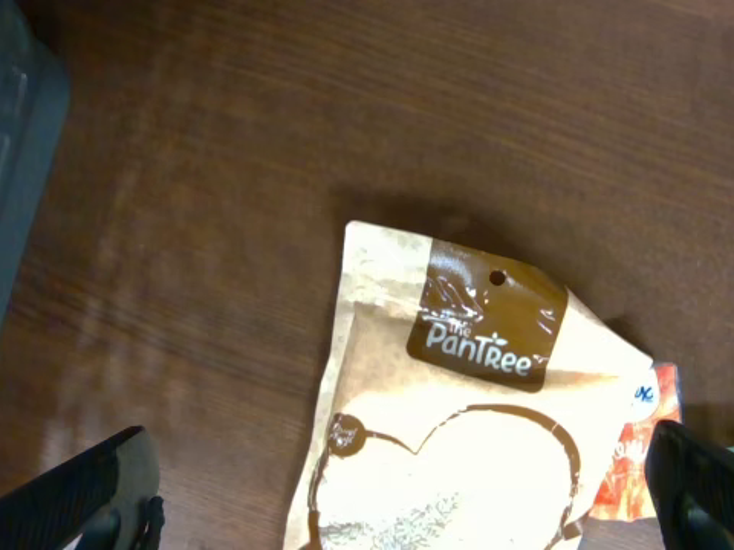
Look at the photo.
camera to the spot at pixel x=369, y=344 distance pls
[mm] 258 millimetres.
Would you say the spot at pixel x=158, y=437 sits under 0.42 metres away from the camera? Yes.
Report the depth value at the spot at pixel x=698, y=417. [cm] 25.3 centimetres.
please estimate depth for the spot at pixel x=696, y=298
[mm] 255 millimetres.
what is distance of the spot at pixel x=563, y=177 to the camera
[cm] 26.5 centimetres.
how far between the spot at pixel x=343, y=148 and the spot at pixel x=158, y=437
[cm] 19.0 centimetres.
